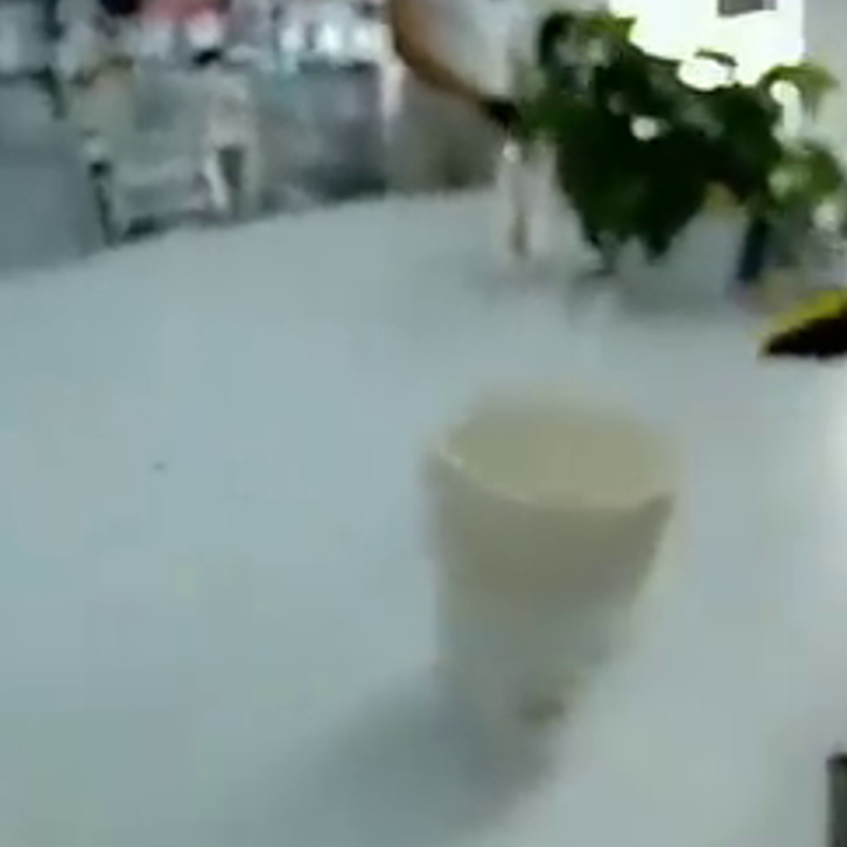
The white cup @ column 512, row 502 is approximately 6.2 centimeters in width.
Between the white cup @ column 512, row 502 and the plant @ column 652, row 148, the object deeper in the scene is the plant.
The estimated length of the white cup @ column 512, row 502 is 10.6 centimeters.
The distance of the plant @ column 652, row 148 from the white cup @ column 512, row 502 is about 58.4 centimeters.
